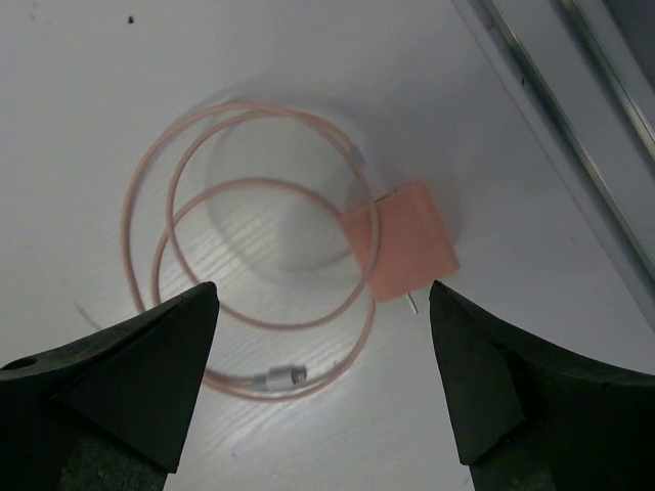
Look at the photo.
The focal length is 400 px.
Give me the depth of point (80, 347). (Unit: millimeters) No need to be exact. Don't use digits.
=> eighty-seven millimetres
Compute the norm of the vector from point (122, 299) to point (510, 346). (Unit: millimeters) No need to be exact. Don't use digits.
=> one hundred ninety-seven millimetres
depth from camera for point (113, 99)
(Unit: millimeters) No need to be exact. Don't use digits.
=> one hundred eighty-eight millimetres
Could you tell me how far apart point (580, 75) and point (80, 347) really are? (Unit: millimeters) No need to be exact. Don't use digits.
=> two hundred nineteen millimetres
In three-dimensional space, how far apart are point (479, 257) and point (113, 99)? (Unit: millimeters) No need to be exact. Don't use digits.
=> one hundred ninety-one millimetres
Point (580, 75) — depth? (Unit: millimeters) No need to be exact. Don't use digits.
=> one hundred eighty-three millimetres
From where this photo was taken, how far away is point (122, 299)? (Unit: millimeters) No need to be exact. Don't use digits.
=> two hundred twelve millimetres
